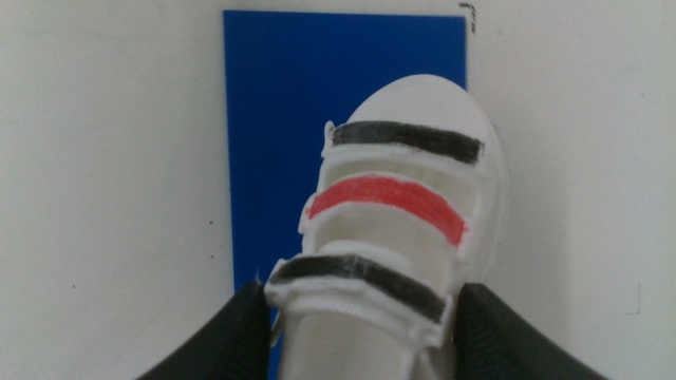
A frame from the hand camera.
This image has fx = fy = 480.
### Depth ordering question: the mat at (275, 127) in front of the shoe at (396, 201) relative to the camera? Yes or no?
no

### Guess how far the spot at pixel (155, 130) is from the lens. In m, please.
roughly 0.185 meters

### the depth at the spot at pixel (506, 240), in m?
roughly 0.204 meters

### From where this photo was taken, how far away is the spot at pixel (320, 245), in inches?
roughly 4.2 inches

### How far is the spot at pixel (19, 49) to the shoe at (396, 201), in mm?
roughly 158 millimeters

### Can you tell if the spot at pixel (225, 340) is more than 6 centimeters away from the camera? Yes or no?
yes

